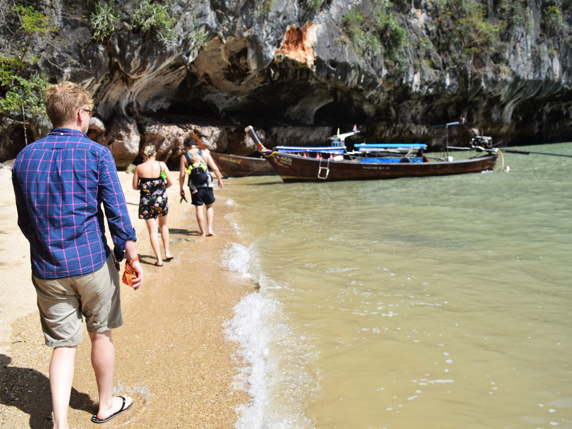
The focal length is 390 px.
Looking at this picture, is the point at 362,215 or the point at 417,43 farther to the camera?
the point at 417,43

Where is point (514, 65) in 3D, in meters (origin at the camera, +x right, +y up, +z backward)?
(14.94, 9.71, -25.30)

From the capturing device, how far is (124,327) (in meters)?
3.46

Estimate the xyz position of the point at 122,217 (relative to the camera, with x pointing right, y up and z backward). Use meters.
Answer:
(-0.84, -0.02, -2.02)

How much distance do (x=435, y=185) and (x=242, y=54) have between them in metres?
8.99

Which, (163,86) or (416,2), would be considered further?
(416,2)

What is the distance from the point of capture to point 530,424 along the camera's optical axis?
227 cm

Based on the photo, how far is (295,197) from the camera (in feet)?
35.7

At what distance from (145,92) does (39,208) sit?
15.1 meters

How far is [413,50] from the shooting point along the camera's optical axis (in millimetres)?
21502

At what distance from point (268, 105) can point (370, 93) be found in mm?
5403

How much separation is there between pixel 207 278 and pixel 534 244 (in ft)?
15.2

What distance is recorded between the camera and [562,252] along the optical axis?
17.0 feet

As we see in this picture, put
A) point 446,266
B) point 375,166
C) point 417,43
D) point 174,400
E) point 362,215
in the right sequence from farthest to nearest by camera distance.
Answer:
point 417,43 > point 375,166 > point 362,215 > point 446,266 > point 174,400

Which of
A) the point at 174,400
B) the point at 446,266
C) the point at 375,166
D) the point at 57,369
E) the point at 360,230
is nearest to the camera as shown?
the point at 57,369

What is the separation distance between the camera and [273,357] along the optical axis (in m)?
2.99

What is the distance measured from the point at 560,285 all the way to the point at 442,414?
2.73m

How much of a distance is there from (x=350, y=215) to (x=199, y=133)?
10.8 meters

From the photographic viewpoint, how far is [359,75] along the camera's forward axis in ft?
61.0

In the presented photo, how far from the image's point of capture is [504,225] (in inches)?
267

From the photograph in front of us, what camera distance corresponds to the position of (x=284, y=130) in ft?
66.9

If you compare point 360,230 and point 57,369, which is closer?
point 57,369

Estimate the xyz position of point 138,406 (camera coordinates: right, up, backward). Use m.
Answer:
(-0.91, -1.18, -2.42)
